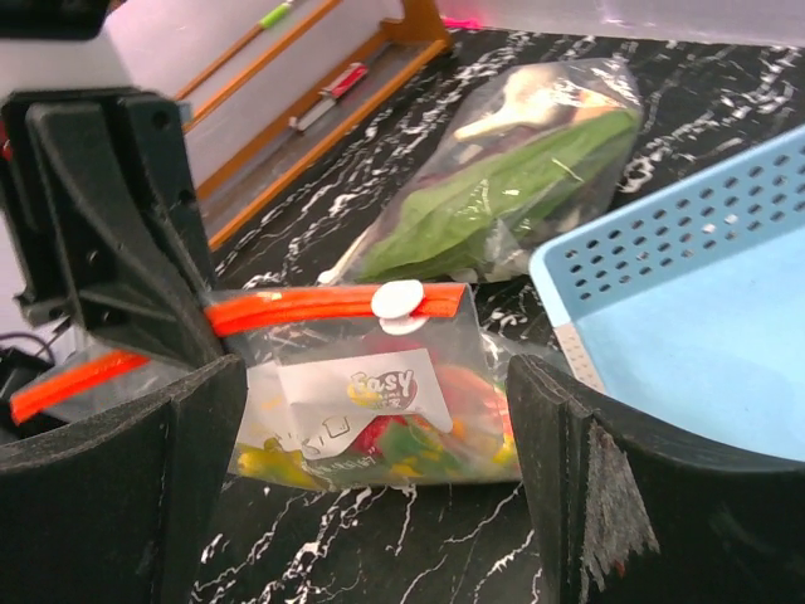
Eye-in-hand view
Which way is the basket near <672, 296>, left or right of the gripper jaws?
right
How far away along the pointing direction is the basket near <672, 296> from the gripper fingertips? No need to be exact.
around 15cm
